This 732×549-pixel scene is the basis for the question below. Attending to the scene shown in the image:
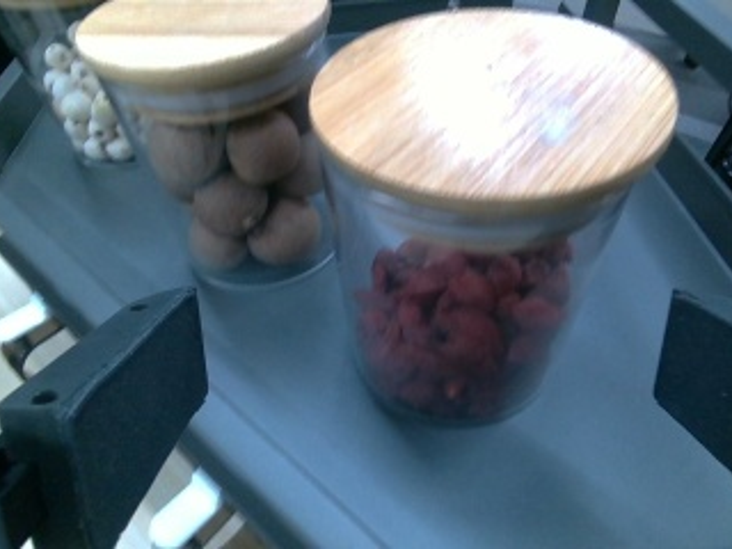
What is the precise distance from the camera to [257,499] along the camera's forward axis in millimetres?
118

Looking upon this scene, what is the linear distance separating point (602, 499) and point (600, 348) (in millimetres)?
47

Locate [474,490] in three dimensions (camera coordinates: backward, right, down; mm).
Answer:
(-131, 29, 58)

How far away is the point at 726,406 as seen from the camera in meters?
0.08

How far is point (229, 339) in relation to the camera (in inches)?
6.60

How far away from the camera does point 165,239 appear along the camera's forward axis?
20.1 cm

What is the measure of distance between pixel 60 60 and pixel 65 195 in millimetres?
56

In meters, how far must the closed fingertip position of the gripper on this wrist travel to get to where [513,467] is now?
0.06

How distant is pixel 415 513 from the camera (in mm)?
128

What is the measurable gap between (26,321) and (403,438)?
0.512ft

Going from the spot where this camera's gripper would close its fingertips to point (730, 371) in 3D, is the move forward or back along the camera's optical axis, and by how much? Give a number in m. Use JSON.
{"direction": "back", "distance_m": 0.037}

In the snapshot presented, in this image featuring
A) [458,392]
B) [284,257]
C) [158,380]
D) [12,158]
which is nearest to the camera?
[158,380]

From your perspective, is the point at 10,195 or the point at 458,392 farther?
the point at 10,195

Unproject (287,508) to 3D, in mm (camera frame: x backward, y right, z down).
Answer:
(-113, -18, 53)

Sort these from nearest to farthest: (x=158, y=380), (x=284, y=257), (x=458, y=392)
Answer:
(x=158, y=380) < (x=458, y=392) < (x=284, y=257)

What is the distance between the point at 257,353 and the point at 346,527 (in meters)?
0.07

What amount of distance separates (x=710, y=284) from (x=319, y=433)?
0.14 meters

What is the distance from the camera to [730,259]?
0.567ft

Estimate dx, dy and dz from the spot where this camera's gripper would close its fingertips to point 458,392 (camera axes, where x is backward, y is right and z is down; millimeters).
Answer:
(-16, 11, 24)

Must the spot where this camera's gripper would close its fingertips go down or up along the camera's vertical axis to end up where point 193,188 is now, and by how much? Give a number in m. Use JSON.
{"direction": "up", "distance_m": 0.033}

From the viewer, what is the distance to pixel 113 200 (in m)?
0.22

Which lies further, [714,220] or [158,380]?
[714,220]

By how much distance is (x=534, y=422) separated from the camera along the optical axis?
0.467 ft

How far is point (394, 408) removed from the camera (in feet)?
0.48

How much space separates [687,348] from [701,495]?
0.07m

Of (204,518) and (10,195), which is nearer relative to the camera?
(204,518)

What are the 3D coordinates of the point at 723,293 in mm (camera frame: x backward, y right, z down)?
(-167, 124, 7)
